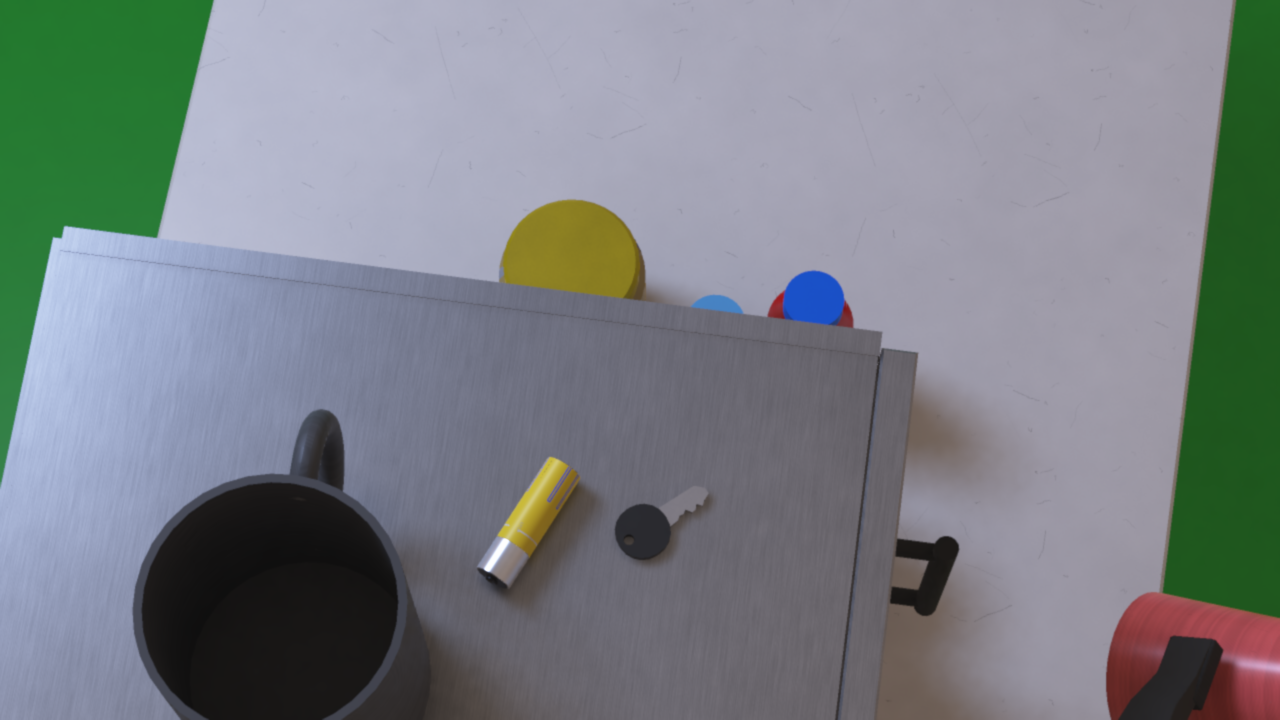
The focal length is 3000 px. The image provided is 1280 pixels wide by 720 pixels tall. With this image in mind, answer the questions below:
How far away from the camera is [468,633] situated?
43.44 inches

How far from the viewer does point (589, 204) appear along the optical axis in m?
1.524

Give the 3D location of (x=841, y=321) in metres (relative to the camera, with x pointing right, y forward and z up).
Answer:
(0.101, 1.502, 0.019)

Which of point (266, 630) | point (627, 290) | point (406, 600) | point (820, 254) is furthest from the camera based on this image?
point (820, 254)

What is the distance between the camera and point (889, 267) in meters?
1.622

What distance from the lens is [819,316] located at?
1.482m

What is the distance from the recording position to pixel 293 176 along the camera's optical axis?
5.379 ft

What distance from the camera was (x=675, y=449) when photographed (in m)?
1.125

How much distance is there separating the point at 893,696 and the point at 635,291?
24.9 cm

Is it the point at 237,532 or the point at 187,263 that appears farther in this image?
the point at 187,263

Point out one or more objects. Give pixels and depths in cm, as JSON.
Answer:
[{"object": "key", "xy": [654, 523], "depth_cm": 111.3}, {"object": "mug", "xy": [282, 600], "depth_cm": 110.3}]

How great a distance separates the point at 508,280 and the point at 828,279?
0.531 feet

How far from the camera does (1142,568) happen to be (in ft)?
5.151

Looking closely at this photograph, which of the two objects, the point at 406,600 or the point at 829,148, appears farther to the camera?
the point at 829,148

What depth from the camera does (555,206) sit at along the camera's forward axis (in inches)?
59.98

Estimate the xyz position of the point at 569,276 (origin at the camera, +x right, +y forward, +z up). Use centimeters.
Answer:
(-3.6, 151.2, 4.2)

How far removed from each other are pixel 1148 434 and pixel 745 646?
1.794 ft

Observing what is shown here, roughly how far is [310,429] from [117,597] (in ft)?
0.427
